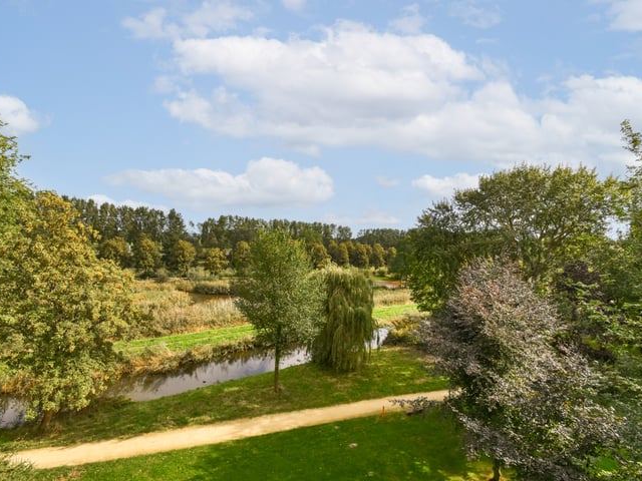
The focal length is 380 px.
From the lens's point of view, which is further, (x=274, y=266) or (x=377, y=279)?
(x=377, y=279)

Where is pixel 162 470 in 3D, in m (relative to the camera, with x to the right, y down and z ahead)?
(-5.43, 7.87, 12.92)

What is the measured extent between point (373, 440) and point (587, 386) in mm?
8235

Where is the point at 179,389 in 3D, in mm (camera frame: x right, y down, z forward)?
(-8189, 8591, 21821)

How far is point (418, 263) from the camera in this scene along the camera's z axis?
74.2 ft

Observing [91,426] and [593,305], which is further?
[91,426]

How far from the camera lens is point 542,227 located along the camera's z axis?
1913 centimetres

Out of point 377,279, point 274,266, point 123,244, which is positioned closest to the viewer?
point 274,266

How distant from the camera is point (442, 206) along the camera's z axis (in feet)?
71.8

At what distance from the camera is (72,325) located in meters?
14.9

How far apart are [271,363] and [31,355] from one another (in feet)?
48.8

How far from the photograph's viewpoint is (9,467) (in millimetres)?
8996

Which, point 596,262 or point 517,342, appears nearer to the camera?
point 517,342

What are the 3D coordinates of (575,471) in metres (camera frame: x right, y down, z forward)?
(5.26, 4.79, 7.98)

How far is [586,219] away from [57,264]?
23725 mm

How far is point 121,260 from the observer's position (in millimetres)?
60335

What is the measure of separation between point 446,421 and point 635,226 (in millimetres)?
9750

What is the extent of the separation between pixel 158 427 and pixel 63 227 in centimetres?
939

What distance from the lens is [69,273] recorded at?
1547 centimetres

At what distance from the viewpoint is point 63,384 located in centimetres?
1456

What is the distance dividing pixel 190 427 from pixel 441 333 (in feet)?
38.5

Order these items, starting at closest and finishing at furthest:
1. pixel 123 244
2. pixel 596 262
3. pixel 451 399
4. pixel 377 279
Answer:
pixel 451 399
pixel 596 262
pixel 123 244
pixel 377 279

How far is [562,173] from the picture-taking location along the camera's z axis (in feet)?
63.3
